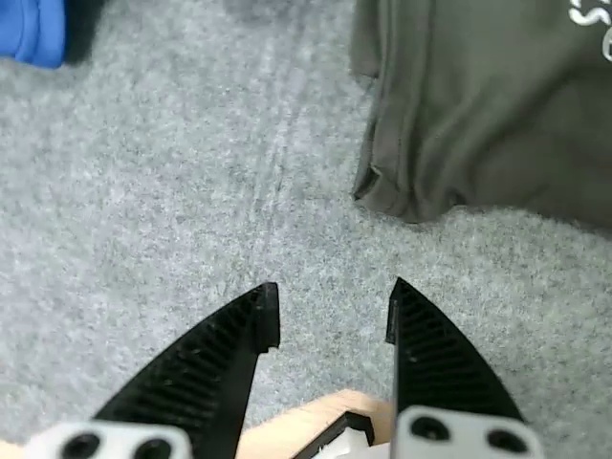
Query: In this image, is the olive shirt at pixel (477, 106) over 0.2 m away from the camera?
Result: Nope.
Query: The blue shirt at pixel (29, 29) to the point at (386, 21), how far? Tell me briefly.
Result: roughly 0.142 m
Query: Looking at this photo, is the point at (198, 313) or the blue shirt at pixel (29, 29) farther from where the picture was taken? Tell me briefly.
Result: The point at (198, 313), by depth.
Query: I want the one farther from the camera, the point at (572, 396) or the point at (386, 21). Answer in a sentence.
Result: The point at (572, 396) sits farther back.
